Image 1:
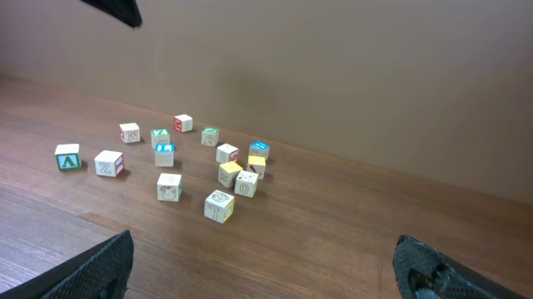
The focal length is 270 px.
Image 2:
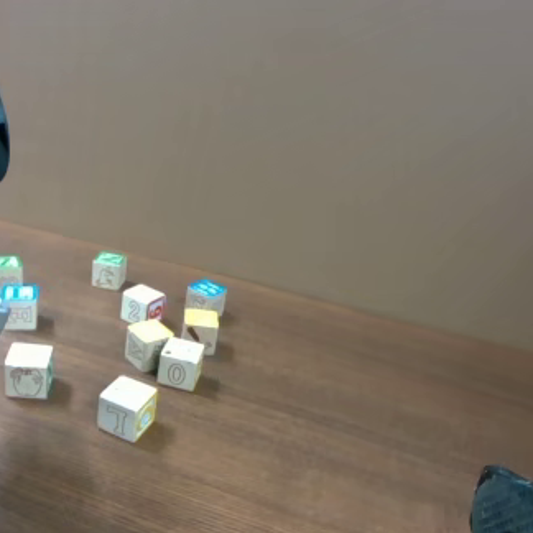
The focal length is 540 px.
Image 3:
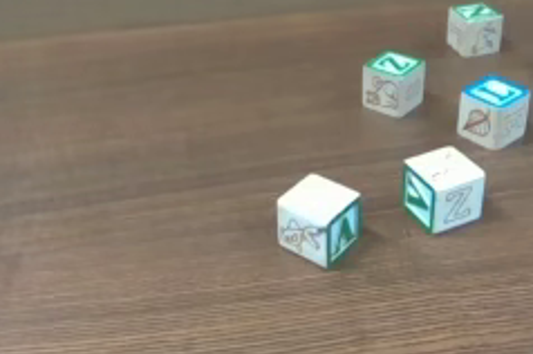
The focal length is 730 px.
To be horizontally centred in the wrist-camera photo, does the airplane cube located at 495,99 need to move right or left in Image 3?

Left

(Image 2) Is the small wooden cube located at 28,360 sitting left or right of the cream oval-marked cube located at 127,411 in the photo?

Left

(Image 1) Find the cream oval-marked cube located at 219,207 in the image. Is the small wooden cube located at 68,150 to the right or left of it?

Left

